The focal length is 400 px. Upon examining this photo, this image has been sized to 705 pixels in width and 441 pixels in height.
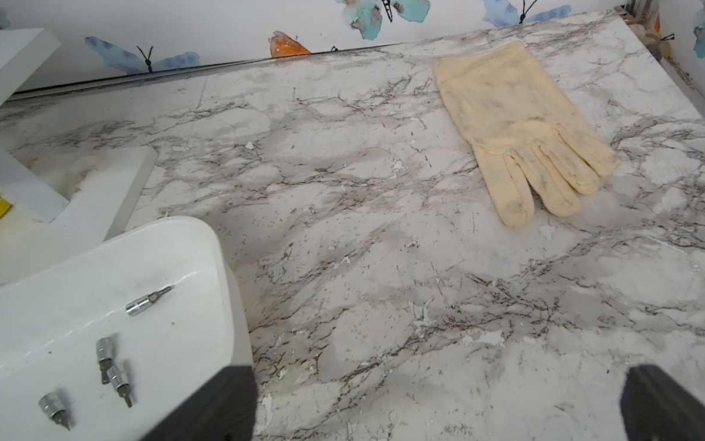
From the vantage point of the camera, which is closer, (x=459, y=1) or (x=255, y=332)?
(x=255, y=332)

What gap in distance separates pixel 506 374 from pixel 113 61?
0.641 metres

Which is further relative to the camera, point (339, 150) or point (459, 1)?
point (459, 1)

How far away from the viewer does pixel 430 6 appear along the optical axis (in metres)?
0.513

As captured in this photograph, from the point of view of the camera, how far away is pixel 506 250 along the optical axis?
0.341 meters

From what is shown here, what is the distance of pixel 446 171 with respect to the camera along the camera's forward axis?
0.402m

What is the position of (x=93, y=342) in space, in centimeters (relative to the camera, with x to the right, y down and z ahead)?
(-20.6, 8.9, 38.8)

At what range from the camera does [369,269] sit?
1.197 ft

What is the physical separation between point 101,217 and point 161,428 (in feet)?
1.369

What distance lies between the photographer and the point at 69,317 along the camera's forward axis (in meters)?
0.386

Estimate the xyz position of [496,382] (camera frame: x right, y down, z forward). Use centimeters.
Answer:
(10.9, 11.0, 29.3)

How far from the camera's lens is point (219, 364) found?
35.3 cm

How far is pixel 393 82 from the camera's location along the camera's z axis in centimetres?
49.3

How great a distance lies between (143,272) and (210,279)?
5.1cm

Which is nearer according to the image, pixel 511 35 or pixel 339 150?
pixel 339 150

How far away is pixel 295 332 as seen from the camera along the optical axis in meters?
0.352

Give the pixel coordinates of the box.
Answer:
(203, 244)

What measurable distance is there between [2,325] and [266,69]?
0.356 meters
